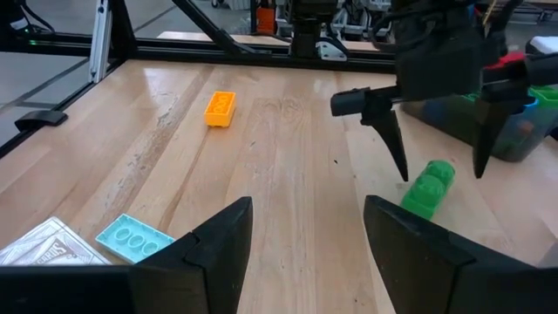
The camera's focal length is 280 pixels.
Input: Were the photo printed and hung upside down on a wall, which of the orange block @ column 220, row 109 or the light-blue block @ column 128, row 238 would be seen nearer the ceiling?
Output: the light-blue block
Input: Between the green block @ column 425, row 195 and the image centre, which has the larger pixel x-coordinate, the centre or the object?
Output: the object
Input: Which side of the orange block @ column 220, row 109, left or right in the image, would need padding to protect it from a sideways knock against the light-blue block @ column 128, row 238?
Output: left
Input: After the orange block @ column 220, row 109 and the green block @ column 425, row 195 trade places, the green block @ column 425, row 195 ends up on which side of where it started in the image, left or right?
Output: left
